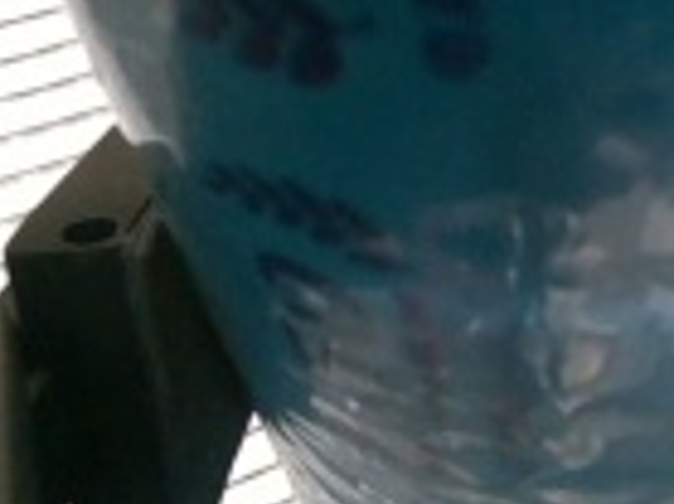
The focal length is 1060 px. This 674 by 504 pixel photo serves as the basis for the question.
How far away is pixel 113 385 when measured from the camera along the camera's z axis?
87 millimetres

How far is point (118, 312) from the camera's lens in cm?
8.4

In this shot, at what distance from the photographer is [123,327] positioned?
8.4 centimetres

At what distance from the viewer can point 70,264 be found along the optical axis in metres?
0.083
